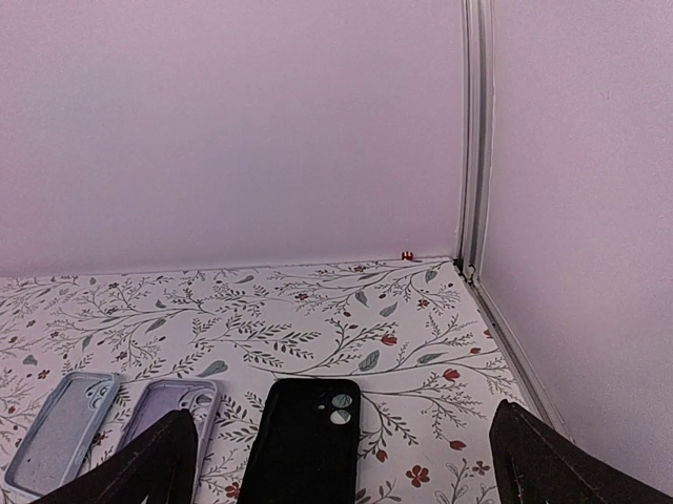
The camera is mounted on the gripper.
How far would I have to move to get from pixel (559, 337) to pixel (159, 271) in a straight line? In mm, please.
526mm
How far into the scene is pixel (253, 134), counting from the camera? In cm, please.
43.9cm
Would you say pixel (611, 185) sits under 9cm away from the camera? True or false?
False
